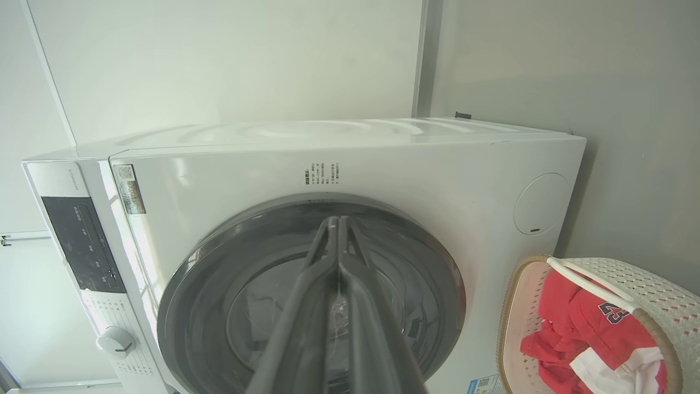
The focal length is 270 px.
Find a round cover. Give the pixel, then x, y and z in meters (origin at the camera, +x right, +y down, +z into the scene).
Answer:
(541, 204), at (0.325, -0.022, 0.453)

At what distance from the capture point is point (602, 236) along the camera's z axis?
42.9cm

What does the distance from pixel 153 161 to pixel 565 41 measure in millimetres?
685

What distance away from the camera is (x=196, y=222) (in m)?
0.37

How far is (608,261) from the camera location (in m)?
0.38

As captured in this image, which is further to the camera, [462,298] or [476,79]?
[476,79]

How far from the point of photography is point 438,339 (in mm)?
484

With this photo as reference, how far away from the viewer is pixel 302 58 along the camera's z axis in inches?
32.84

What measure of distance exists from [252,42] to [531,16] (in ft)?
2.35

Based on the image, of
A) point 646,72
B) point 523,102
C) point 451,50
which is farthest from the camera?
point 451,50

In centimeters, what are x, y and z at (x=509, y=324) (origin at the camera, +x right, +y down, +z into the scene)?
(28.3, 19.1, 47.4)

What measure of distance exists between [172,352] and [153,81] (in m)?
0.79

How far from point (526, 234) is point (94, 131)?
3.947 ft

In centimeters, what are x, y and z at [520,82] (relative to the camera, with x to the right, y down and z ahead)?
(37.1, -29.4, 57.9)

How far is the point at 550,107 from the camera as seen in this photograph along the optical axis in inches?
20.08

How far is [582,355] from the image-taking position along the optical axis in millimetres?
365

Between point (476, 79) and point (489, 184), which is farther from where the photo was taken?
point (476, 79)

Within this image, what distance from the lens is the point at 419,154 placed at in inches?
15.30
